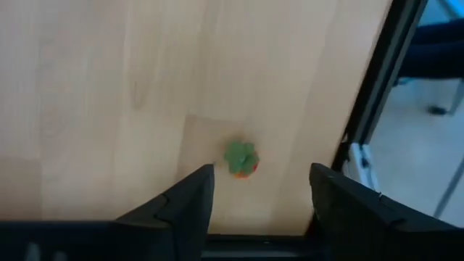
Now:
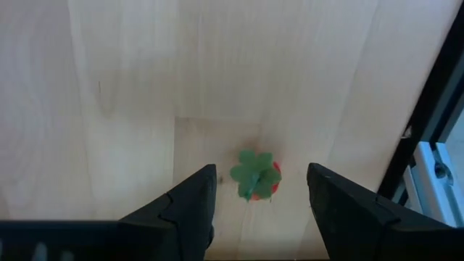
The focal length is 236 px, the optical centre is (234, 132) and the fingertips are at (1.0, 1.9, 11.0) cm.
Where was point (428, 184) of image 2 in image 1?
[357, 172]
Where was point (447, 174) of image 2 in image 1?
[369, 166]
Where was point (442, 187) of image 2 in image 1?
[365, 174]
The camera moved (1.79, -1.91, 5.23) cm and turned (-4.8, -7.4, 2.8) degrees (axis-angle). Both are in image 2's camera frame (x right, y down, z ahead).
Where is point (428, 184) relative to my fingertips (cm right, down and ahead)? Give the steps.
Same point in image 1: (357, 172)
Lens distortion: small
Without the rotation = (357, 172) rotated by (4.8, 7.4, -2.8) degrees = (399, 147)
Parallax in y = 147 − 184 = -37 px
Pixels from centre = 147 − 132 = 15 px
Depth = (focal length × move down − pixels from centre × move ahead) ÷ parallax = (236 × (-1.91) − 15 × 5.23) ÷ (-37) = (-450.76 − 78.45) ÷ (-37) = -529.21 ÷ (-37) = 14.3 cm
Right of the camera ≈ 12.0 cm
Down from the camera ≈ 3.2 cm
From the fingertips = (right, down, depth) − fingertips = (12.0, 3.2, 14.3) − (1.0, 1.9, 11.0) = (11.0, 1.3, 3.3) cm
If I closed now, would that point be between the fingertips? no
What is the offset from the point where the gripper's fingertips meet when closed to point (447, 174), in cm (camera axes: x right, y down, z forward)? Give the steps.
Same point in image 1: (369, 166)
Lens distortion: small
Without the rotation = (369, 166) rotated by (4.8, 7.4, -2.8) degrees = (413, 140)
Parallax in x = 413 − 447 = -34 px
Pixels from centre = 413 − 234 = 179 px
Depth = (focal length × move right − pixels from centre × move ahead) ÷ parallax = (236 × 1.79 − 179 × 5.23) ÷ (-34) = (422.44 − 936.17) ÷ (-34) = -513.73 ÷ (-34) = 15.1 cm
Right of the camera ≈ 13.9 cm
Down from the camera ≈ 2.7 cm
From the fingertips = (right, down, depth) − fingertips = (13.9, 2.7, 15.1) − (1.0, 1.9, 11.0) = (12.9, 0.8, 4.1) cm
If I closed now, would that point be between the fingertips? no
